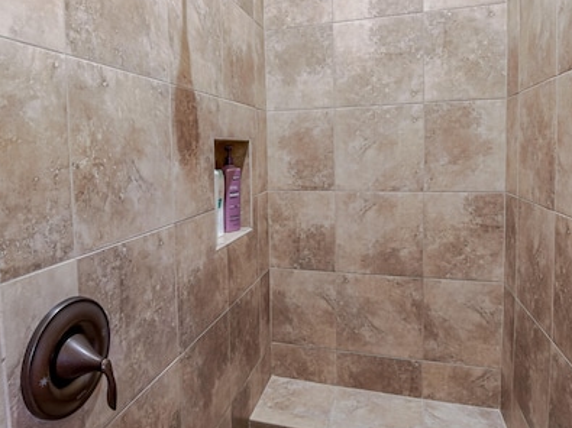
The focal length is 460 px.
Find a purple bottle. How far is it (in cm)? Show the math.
Position in the image: (232, 194)
Edge pixels: (230, 145), (233, 230)
Apparent size = sqrt((233 - 230)^2 + (230 - 145)^2) = 85 px
Actual size: about 26.3 cm
Depth = focal length * actual size / apparent size = 460 * 26.3 / 85 = 142.3 cm
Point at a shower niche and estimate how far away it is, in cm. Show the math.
Position in the image: (232, 191)
Edge pixels: (228, 245), (232, 139)
Apparent size = sqrt((232 - 228)^2 + (245 - 139)^2) = 106 px
Actual size: about 32.7 cm
Depth = focal length * actual size / apparent size = 460 * 32.7 / 106 = 141.9 cm
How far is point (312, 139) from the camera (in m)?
1.588
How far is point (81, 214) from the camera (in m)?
0.802
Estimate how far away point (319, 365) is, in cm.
163.1
